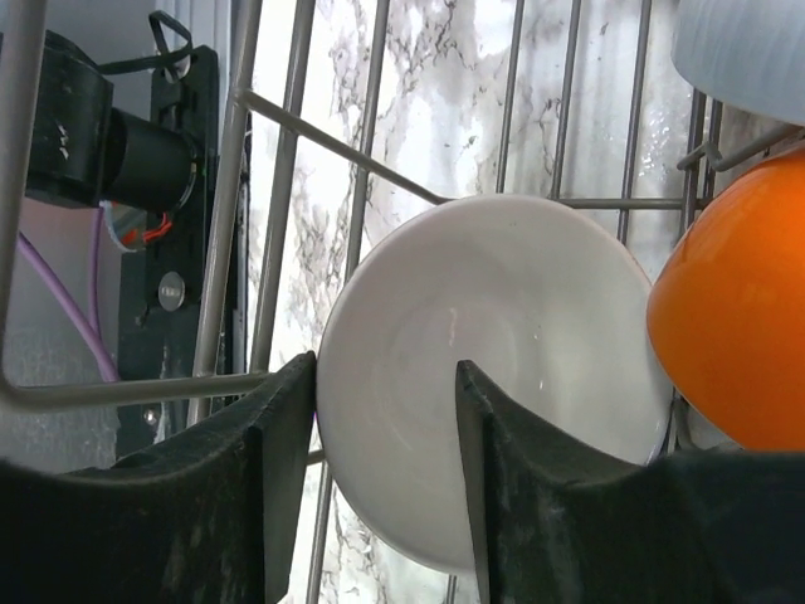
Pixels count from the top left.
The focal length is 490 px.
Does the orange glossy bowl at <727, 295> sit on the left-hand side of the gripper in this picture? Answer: Nope
